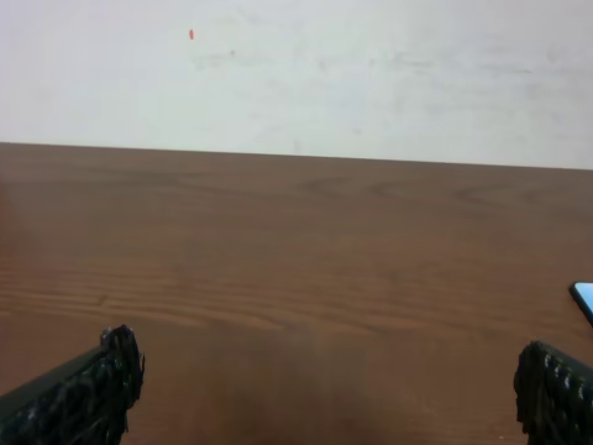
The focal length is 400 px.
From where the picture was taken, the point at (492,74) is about 52.9 cm away.
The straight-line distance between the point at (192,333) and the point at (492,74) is 50.0 cm.
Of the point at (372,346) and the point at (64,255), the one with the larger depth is the point at (64,255).
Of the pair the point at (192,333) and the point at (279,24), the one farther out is the point at (279,24).
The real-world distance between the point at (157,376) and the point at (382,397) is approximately 15.7 cm.
